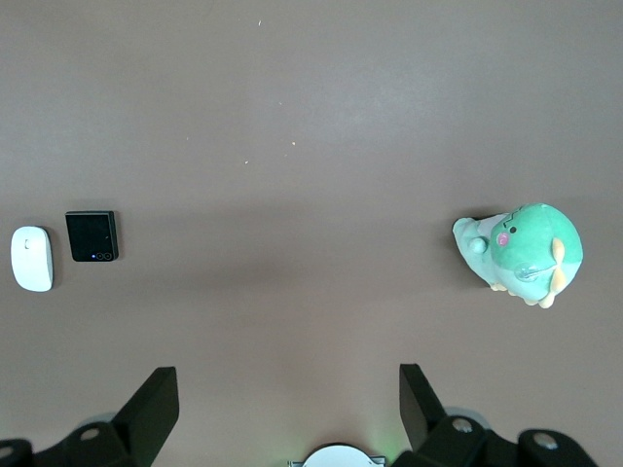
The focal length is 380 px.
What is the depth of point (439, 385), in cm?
68.3
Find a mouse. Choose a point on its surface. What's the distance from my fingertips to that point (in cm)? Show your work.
Where the fingertips would meet: pixel (289, 372), depth ≈ 16.4 cm
Mouse: pixel (31, 252), depth ≈ 60.6 cm
Forward = object depth - fingertip depth = 60.6 - 16.4 = 44.2 cm
Right of the fingertips ≈ -44.8 cm
Down from the fingertips ≈ -3.1 cm
Total distance = √(forward² + right² + down²) = √(44.2² + (-44.8)² + (-3.1)²) = 63.0 cm
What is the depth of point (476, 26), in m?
0.545
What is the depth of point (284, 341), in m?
0.665
